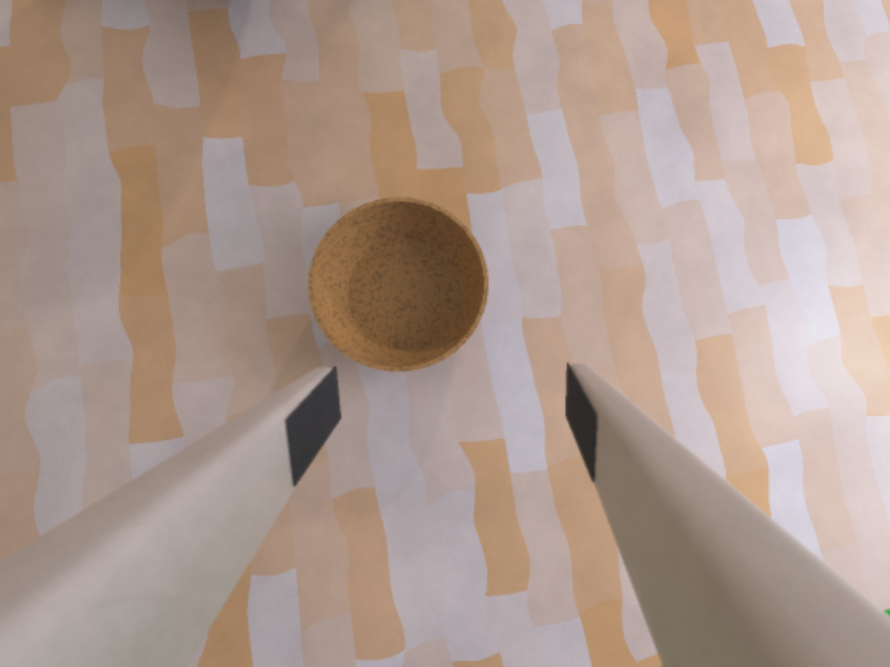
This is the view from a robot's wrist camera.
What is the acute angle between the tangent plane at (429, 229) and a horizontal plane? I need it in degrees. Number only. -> 63
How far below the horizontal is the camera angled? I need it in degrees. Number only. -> 84
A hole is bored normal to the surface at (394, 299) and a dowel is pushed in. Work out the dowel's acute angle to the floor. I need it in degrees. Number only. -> 90
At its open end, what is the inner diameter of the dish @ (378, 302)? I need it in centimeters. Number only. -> 8.2
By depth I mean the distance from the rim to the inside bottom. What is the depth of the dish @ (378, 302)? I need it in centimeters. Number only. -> 2.8
